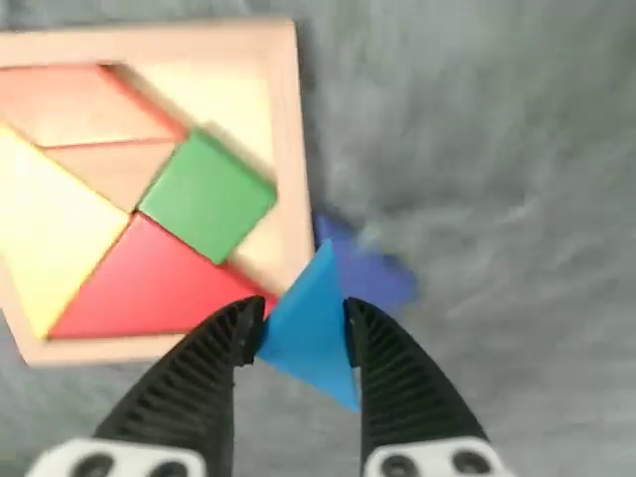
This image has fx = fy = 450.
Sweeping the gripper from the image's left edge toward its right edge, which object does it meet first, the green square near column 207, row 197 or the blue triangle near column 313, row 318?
the green square
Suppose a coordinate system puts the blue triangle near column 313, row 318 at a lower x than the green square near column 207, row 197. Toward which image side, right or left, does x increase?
left
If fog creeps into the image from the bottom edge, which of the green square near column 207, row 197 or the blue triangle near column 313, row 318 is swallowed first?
the blue triangle
